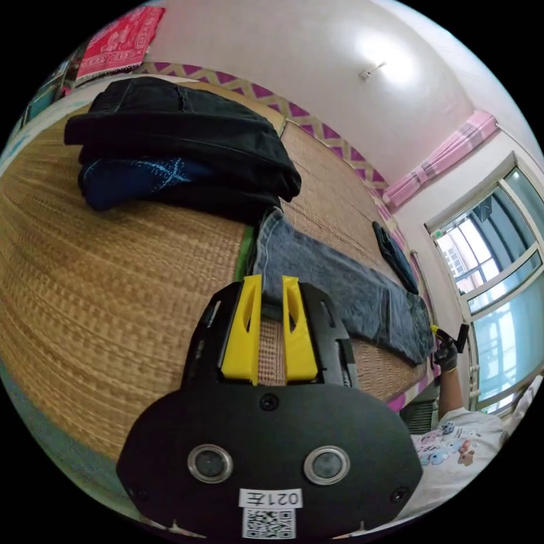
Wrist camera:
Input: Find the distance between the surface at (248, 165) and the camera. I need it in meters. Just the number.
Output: 0.287
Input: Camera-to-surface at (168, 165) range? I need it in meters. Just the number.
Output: 0.200
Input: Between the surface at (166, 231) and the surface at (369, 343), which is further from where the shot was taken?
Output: surface at (369, 343)
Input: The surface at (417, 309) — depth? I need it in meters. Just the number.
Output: 0.771
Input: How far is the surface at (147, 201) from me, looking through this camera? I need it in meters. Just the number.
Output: 0.237
